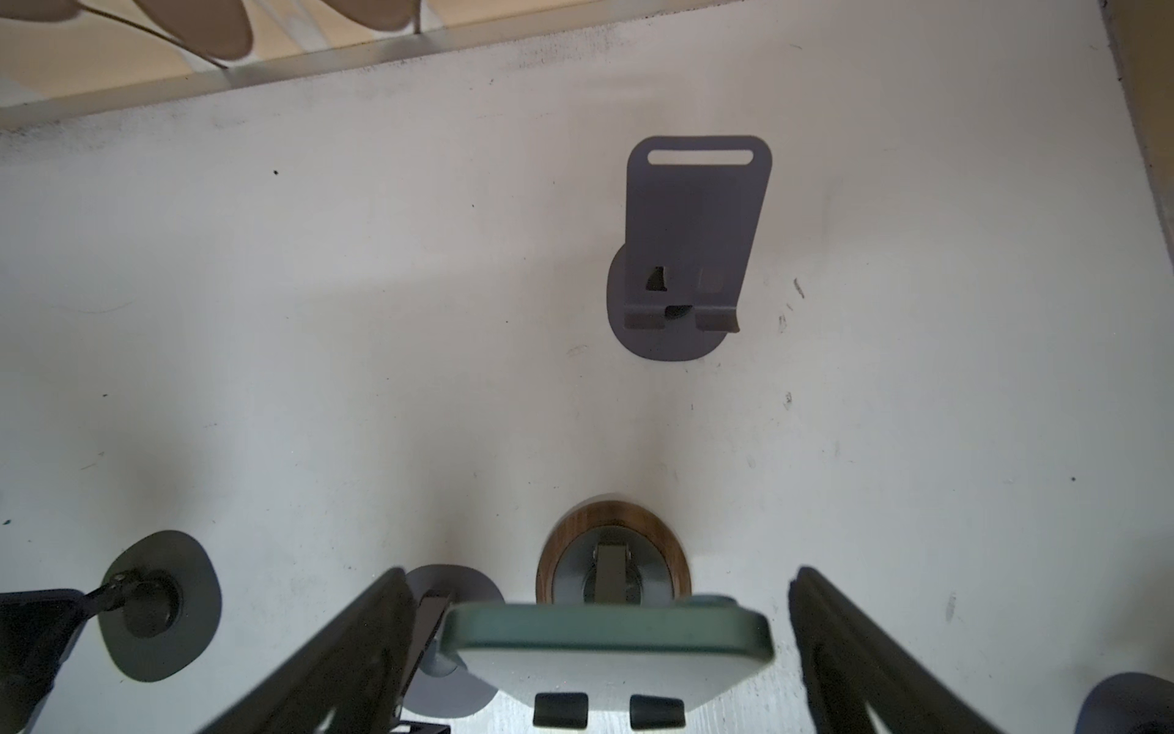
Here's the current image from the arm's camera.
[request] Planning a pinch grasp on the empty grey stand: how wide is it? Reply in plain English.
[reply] About 2 inches across.
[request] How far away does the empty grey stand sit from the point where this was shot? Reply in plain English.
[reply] Roughly 7 inches from the viewpoint.
